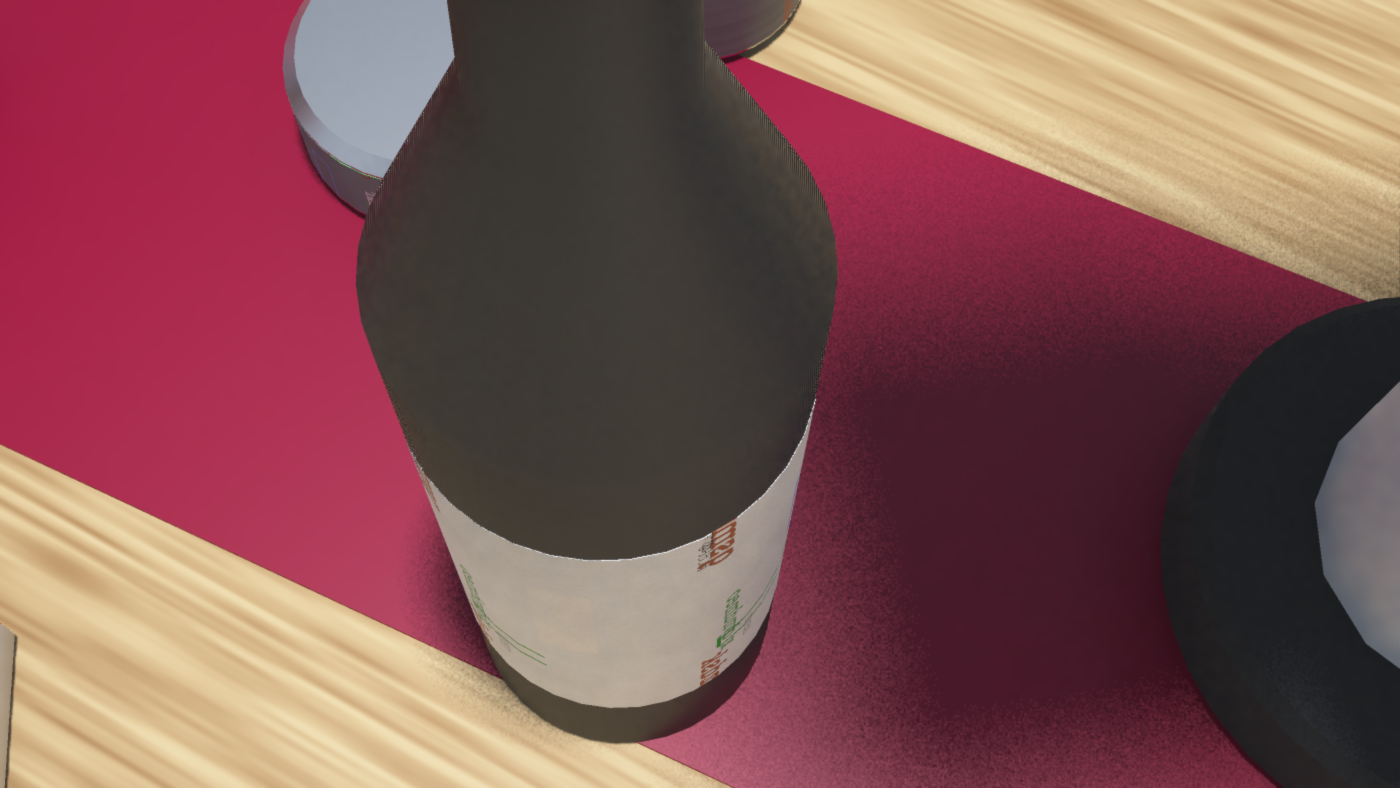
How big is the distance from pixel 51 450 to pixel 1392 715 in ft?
1.15

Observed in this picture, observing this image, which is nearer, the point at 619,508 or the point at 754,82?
the point at 619,508

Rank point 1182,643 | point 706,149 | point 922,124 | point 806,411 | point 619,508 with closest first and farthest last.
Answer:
point 706,149 < point 619,508 < point 806,411 < point 1182,643 < point 922,124

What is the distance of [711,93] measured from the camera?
8.26 inches

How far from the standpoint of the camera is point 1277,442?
0.41 metres

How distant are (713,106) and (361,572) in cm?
25.0

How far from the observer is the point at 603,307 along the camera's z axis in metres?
0.22

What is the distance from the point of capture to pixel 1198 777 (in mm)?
409

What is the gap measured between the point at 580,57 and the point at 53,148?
13.70 inches

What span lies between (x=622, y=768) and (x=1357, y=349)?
0.717 ft

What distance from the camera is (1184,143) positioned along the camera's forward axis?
0.49m

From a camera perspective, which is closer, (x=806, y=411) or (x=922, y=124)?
(x=806, y=411)

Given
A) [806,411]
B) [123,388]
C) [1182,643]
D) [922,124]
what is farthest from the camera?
[922,124]

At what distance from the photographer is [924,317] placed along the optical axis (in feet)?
1.51

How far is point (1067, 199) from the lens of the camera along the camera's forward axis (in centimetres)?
47.7

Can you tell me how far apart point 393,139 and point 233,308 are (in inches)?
2.70

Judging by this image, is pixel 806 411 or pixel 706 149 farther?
pixel 806 411

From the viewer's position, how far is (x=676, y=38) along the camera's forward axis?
18.7 cm

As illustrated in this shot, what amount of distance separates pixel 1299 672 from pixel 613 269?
246mm

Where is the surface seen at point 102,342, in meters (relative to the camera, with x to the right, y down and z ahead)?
(-0.167, -0.014, 0.452)

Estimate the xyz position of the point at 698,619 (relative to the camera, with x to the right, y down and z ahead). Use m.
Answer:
(0.000, 0.045, 0.321)

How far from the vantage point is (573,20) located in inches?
6.88

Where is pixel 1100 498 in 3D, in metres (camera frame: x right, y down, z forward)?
(0.109, 0.028, 0.439)
